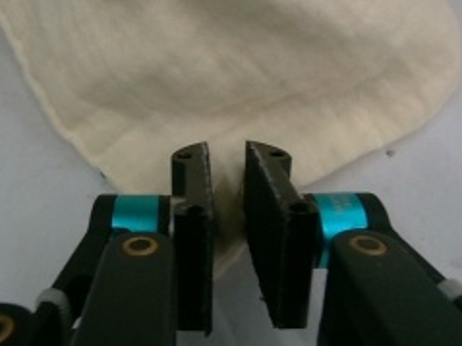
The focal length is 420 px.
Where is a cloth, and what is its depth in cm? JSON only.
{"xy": [229, 39], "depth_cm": 10.5}
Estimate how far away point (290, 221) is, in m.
0.071
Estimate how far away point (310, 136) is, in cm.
10.1
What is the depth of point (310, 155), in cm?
9.9
